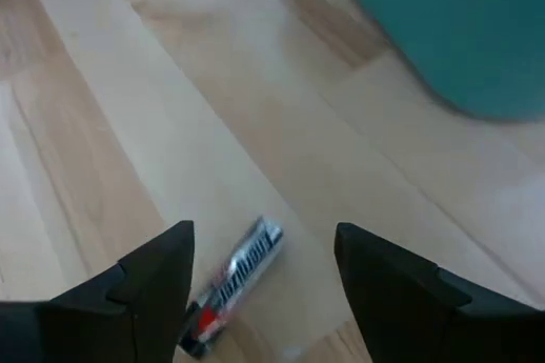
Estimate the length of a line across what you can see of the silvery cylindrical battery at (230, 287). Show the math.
Real size ≈ 1.1 cm
Endpoints: (215, 276), (243, 296)
Size in the image = √((243 - 215)² + (296 - 276)²) = 34 px
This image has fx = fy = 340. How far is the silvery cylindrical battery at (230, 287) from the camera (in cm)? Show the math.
Depth = focal length · real size / size in the image = 340 · 1.1 / 34 = 11.0 cm
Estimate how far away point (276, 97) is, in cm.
13.8
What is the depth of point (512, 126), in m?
0.121
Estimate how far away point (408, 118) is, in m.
0.127
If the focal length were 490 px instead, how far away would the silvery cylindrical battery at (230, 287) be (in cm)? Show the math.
Depth = focal length · real size / size in the image = 490 · 1.1 / 34 = 15.9 cm
